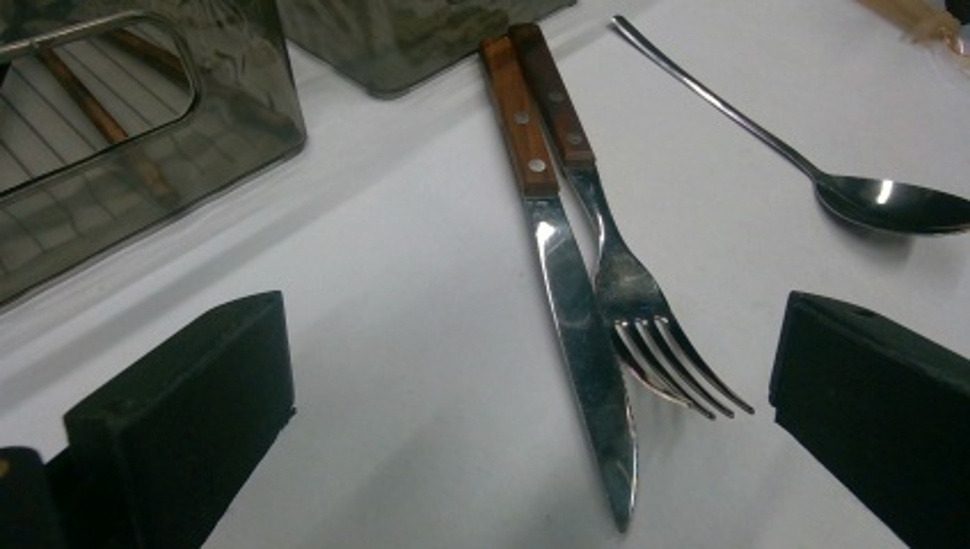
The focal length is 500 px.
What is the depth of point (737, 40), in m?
0.27
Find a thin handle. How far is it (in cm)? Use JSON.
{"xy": [520, 122], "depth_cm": 19.4}
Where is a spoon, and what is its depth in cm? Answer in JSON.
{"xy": [893, 207], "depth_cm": 17.7}
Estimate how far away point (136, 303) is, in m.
0.15
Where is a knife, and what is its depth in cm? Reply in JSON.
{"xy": [584, 337], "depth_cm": 14.4}
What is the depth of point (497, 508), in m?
0.12
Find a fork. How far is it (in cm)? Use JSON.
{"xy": [657, 353], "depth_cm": 14.3}
